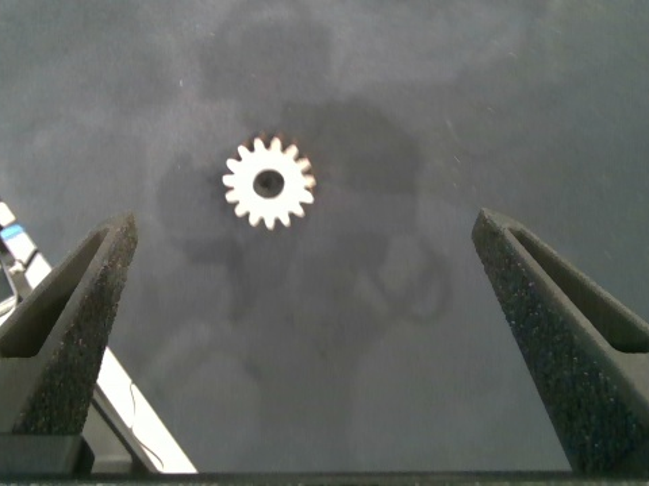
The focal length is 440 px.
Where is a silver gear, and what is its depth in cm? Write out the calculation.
Location: (268, 159)
Edge pixels: (243, 145), (291, 214)
Apparent size = sqrt((291 - 243)^2 + (214 - 145)^2) = 84 px
Physical size ≈ 3.9 cm
Depth = focal length * physical size / apparent size = 440 * 3.9 / 84 = 20.4 cm
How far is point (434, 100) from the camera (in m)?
0.207
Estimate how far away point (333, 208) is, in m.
0.231
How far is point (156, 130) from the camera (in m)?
0.221
